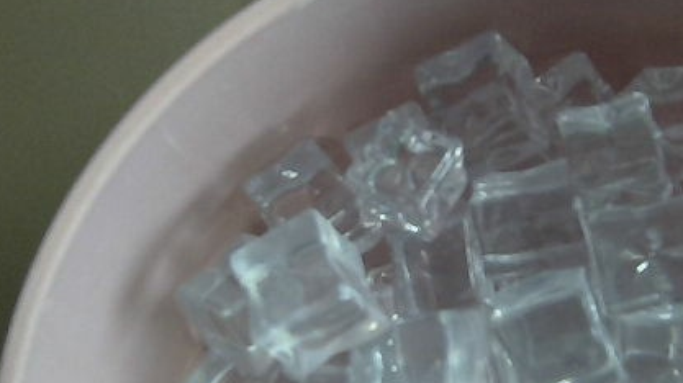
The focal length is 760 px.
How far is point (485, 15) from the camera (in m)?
0.15
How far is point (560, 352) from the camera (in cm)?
16.2
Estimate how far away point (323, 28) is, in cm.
12.6
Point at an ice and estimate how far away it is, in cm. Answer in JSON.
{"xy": [312, 305], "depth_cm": 14.6}
